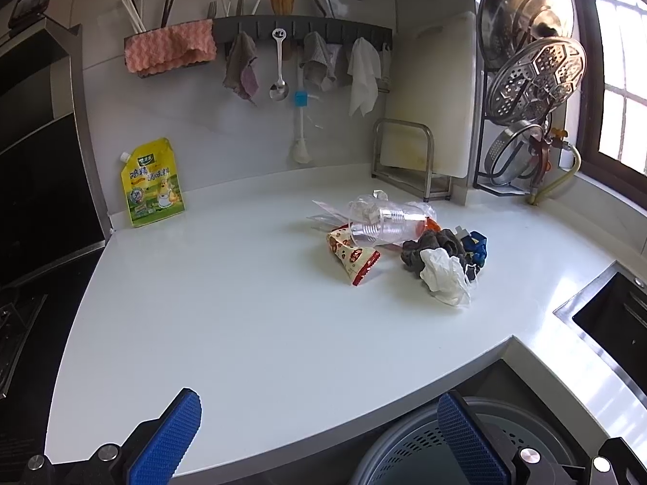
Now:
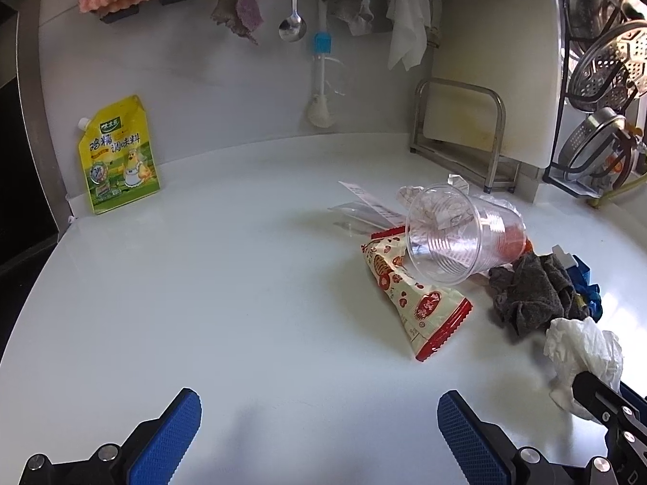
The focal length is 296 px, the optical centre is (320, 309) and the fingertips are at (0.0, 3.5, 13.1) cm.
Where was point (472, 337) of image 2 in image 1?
[390, 276]
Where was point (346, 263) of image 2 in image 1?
[317, 248]
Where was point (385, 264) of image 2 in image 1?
[335, 241]
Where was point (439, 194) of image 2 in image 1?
[370, 203]
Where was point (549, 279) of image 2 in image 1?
[437, 239]
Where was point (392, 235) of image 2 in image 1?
[343, 228]
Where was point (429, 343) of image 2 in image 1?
[358, 275]
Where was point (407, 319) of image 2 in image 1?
[346, 265]
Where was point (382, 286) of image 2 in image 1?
[334, 252]
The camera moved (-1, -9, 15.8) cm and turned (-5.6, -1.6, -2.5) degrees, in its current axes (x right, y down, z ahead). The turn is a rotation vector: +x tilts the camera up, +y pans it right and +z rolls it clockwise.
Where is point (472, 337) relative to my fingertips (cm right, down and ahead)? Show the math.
Same point in image 1: (390, 276)
Lens distortion: large, but it has little effect on this depth
Without the rotation = (390, 276) rotated by (5.6, 1.6, 2.5) degrees = (402, 249)
Parallax in y = 249 − 337 = -88 px
Pixels from centre = 249 − 309 = -60 px
Depth = (focal length × move down − pixels from centre × move ahead) ÷ parallax = (296 × (-9) − (-60) × 15.8) ÷ (-88) = (-2664 − (-948)) ÷ (-88) = -1716 ÷ (-88) = 19.5 cm
Right of the camera ≈ 11.2 cm
Down from the camera ≈ 2.0 cm
From the fingertips = (right, down, depth) − fingertips = (11.2, 2.0, 19.5) − (0.0, 3.5, 13.1) = (11.2, -1.5, 6.4) cm
Between the fingers? no
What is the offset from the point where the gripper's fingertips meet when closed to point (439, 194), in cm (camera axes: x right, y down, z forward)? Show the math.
Same point in image 1: (370, 203)
Lens distortion: too large to triangulate
Estimated depth ≈ 19.0 cm
Right of the camera ≈ 8.7 cm
Down from the camera ≈ -8.3 cm
From the fingertips = (right, down, depth) − fingertips = (8.7, -8.3, 19.0) − (0.0, 3.5, 13.1) = (8.7, -11.8, 5.9) cm
Between the fingers? no
